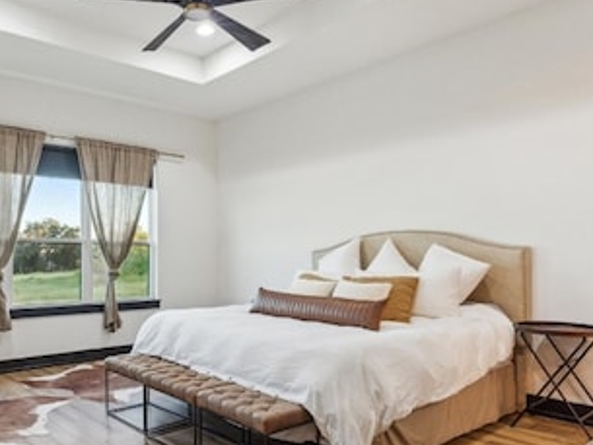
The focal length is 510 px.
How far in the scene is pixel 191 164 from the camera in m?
6.14

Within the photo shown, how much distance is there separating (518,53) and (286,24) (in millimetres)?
1711

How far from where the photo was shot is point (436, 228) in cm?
455

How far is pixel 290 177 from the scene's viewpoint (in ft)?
18.5

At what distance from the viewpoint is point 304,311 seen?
360cm

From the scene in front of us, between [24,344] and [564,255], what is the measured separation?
4477 mm

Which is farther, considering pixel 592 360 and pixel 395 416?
pixel 592 360

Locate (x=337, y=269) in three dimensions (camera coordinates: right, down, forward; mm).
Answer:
(317, 435, 4759)

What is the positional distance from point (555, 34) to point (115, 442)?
401 centimetres

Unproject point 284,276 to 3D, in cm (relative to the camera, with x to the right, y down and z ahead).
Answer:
(-17, 60, 560)

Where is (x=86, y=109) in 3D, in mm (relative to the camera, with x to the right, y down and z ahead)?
(-2205, -1184, 5072)

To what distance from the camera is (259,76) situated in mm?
5089

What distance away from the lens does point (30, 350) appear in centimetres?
440

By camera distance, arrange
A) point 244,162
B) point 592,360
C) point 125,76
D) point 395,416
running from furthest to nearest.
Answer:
point 244,162
point 125,76
point 592,360
point 395,416

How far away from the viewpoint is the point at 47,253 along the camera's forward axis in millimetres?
4734

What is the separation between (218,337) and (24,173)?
9.19 feet

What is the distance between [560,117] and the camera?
4079mm

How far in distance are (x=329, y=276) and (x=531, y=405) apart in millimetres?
1695

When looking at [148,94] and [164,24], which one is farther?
[148,94]

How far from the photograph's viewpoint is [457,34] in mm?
4542

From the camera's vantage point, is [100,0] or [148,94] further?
[148,94]

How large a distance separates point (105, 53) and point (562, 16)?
11.2 feet

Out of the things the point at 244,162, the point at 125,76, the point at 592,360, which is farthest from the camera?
the point at 244,162
